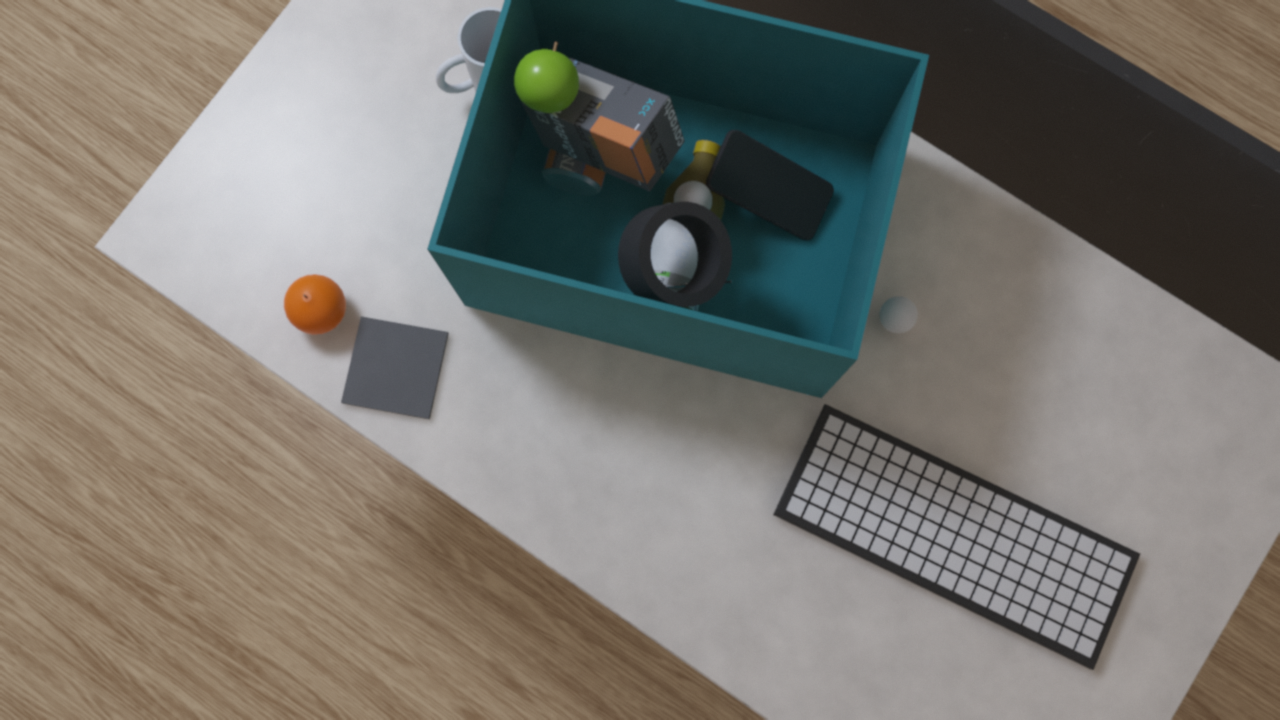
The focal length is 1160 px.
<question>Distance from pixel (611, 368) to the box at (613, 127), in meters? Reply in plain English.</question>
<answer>The distance from the box at (613, 127) to pixel (611, 368) is 0.27 m.</answer>
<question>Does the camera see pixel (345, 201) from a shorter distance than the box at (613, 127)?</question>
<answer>no</answer>
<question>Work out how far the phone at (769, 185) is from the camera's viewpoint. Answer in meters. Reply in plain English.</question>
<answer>In camera coordinates, the phone at (769, 185) has a depth of 1.24 m.</answer>
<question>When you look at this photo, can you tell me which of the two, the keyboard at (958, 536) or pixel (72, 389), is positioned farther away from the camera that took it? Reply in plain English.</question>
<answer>Between the keyboard at (958, 536) and pixel (72, 389), the more distant from the lens is pixel (72, 389).</answer>
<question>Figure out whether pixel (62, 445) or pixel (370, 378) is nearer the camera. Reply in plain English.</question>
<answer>Measured from the camera, the closer of pixel (370, 378) and pixel (62, 445) is pixel (370, 378).</answer>
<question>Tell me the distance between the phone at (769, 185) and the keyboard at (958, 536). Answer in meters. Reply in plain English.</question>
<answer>The estimated distance from the keyboard at (958, 536) to the phone at (769, 185) is 0.42 m.</answer>
